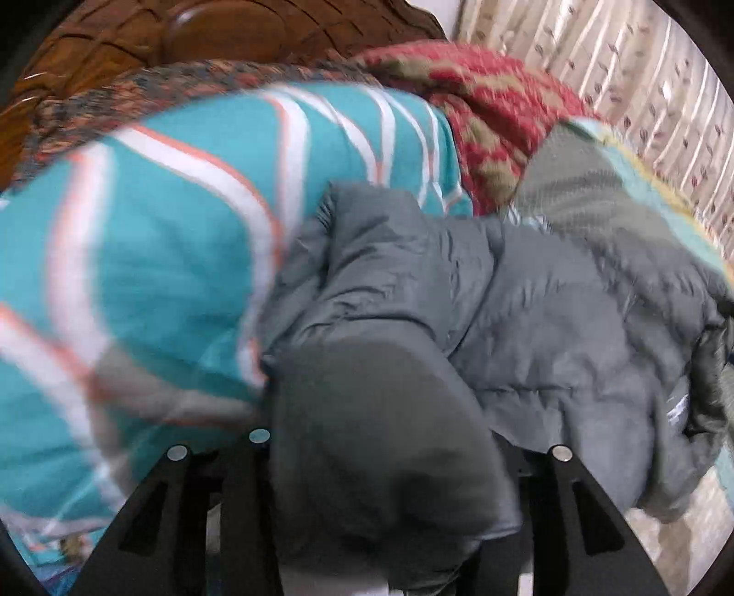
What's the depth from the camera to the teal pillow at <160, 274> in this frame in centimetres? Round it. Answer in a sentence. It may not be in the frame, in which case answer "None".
The depth is 8 centimeters.
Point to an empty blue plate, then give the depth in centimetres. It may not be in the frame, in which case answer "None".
None
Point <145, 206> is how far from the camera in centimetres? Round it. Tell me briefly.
Estimated at 8 centimeters.
